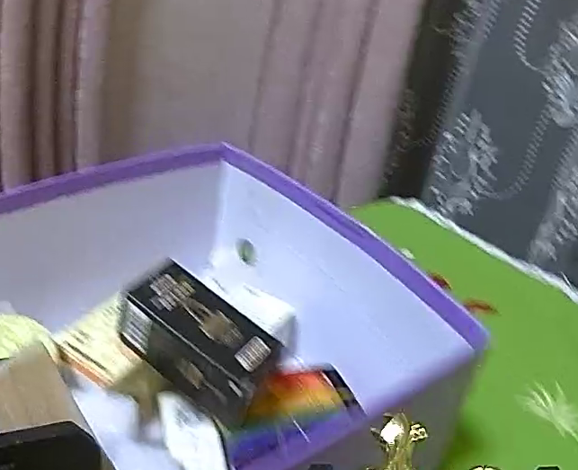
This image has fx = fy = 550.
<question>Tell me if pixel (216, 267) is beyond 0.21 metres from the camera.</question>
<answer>Yes.</answer>
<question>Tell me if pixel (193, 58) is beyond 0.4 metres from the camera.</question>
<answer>Yes.</answer>
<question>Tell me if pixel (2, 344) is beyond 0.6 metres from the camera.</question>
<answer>No.</answer>
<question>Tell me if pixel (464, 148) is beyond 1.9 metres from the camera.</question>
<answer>No.</answer>
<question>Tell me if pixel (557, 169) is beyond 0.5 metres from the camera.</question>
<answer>Yes.</answer>
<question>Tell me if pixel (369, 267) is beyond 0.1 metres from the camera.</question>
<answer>Yes.</answer>
